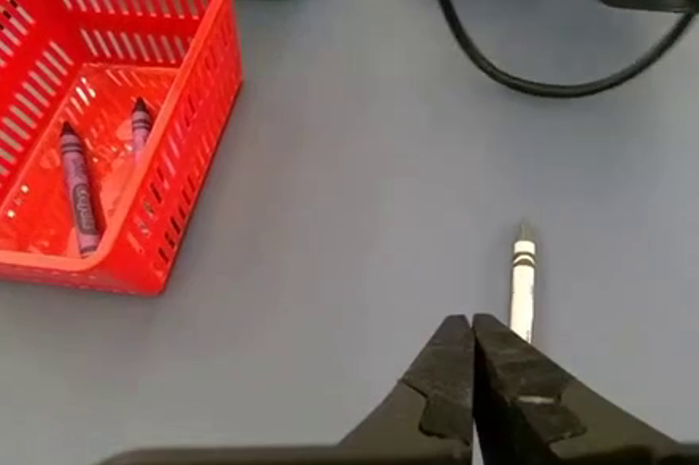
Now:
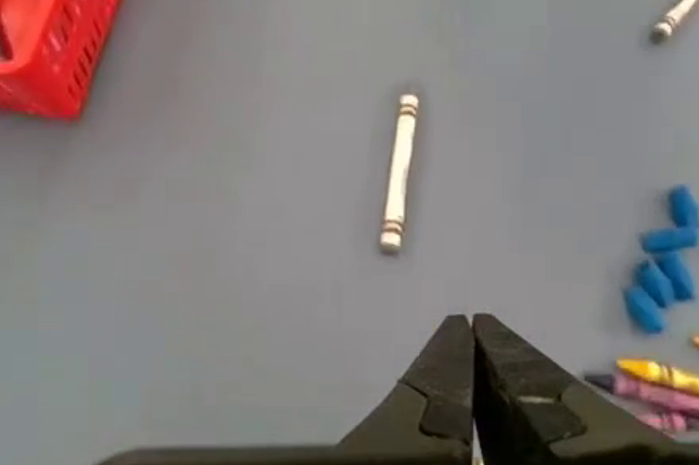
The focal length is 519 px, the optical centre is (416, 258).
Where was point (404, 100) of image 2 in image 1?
[519, 248]
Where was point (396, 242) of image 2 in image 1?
hidden
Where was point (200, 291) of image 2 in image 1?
out of view
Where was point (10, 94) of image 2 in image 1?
[95, 281]
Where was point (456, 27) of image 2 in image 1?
[568, 156]
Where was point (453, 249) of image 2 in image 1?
hidden
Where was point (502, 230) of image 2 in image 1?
[659, 402]
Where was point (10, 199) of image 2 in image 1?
[89, 388]
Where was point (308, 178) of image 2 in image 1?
[412, 347]
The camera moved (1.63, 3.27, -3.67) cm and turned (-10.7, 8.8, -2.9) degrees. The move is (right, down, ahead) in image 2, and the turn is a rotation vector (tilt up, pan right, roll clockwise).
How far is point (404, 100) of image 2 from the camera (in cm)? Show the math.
Match in image 1: (519, 248)
Lens distortion: small
Without the rotation = (519, 248) rotated by (10.7, -8.8, 2.9) degrees = (442, 154)
Shift in y = 154 - 100 = 54 px
Pixels from centre = 154 - 258 = -104 px
Depth = (focal length · move down - pixels from centre · move ahead) / shift = (519 · 3.27 - (-104) · (-3.67)) / 54 = (1697.13 - 381.68) / 54 = 1315.45 / 54 = 24.4 cm
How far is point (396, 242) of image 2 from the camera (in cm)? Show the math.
Match in image 1: hidden, so can't triangulate
Depth ≈ 22.8 cm
